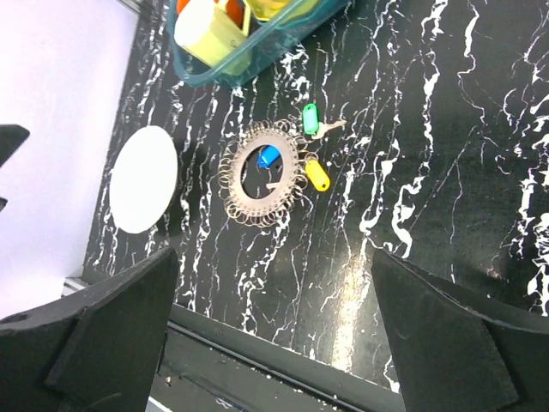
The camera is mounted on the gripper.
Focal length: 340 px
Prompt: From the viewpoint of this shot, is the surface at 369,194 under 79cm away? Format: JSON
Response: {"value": true}

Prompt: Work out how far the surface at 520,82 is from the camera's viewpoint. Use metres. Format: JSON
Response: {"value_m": 0.348}

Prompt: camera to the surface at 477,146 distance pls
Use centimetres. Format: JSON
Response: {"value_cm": 36.1}

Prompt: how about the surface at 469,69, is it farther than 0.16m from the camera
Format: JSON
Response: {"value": true}

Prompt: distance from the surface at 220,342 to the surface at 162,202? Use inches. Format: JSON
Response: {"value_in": 10.9}

